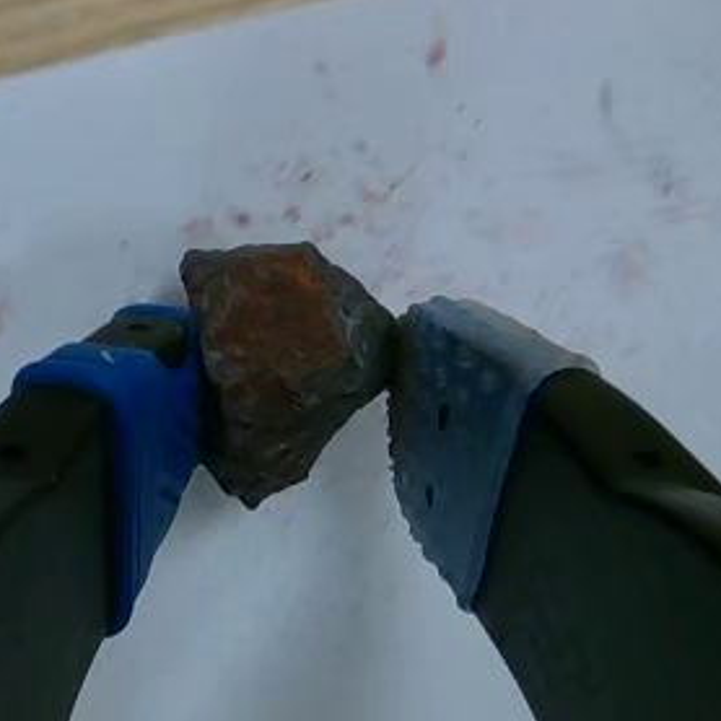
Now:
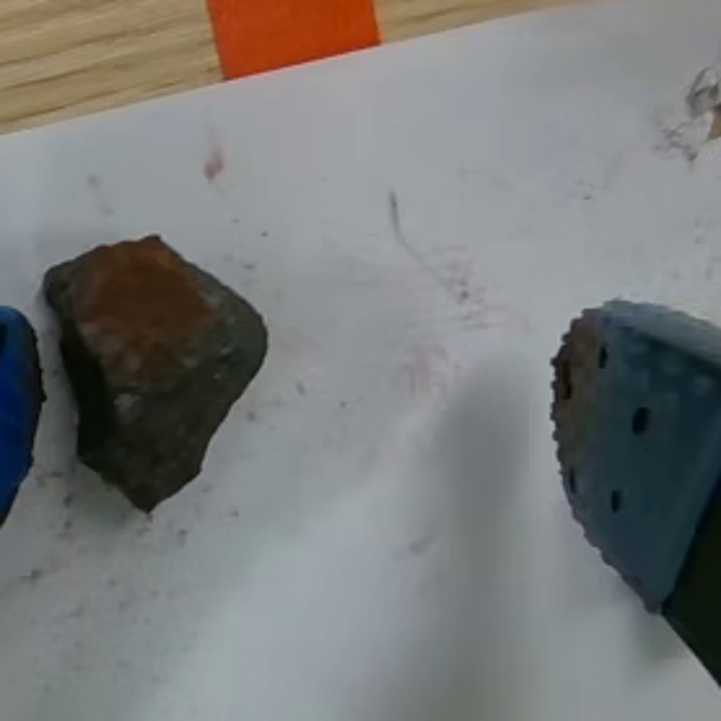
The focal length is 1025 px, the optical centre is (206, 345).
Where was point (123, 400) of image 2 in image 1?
moved
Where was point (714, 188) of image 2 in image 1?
out of view
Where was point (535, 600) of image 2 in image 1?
out of view
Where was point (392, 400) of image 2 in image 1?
[593, 289]
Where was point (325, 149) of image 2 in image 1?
[540, 37]
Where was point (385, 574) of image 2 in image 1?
hidden
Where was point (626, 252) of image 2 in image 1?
out of view
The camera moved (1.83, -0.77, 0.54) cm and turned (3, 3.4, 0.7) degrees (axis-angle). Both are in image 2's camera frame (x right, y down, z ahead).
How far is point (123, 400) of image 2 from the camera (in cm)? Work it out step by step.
Same point in image 1: it moved, so can't triangulate
Estimated depth ≈ 10.6 cm
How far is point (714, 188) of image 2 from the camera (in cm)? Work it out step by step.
Same point in image 1: out of view, so can't triangulate
Estimated depth ≈ 13.1 cm
